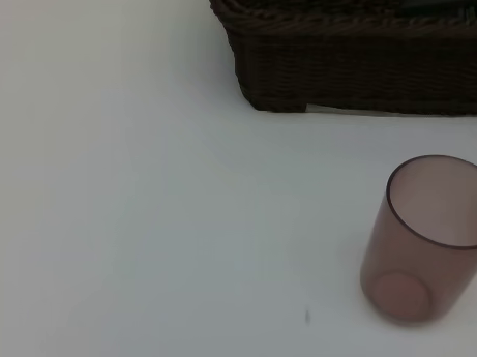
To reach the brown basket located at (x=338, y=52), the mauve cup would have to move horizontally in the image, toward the left.
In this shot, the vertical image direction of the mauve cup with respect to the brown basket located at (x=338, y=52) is down.
